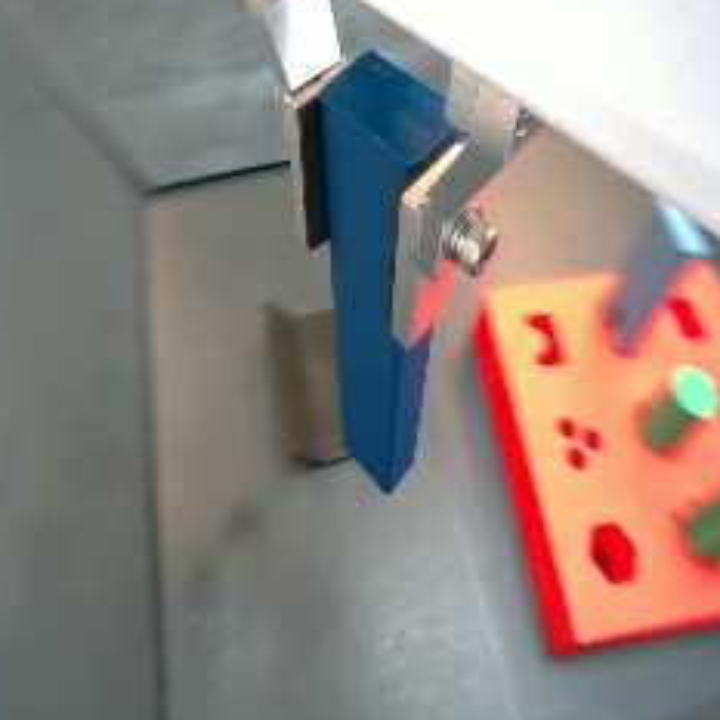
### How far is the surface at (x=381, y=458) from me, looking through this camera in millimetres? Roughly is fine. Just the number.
214

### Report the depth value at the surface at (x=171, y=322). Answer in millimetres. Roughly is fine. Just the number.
478

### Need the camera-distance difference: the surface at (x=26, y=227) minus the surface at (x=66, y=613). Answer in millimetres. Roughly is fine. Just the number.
95

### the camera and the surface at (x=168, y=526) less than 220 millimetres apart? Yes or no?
no

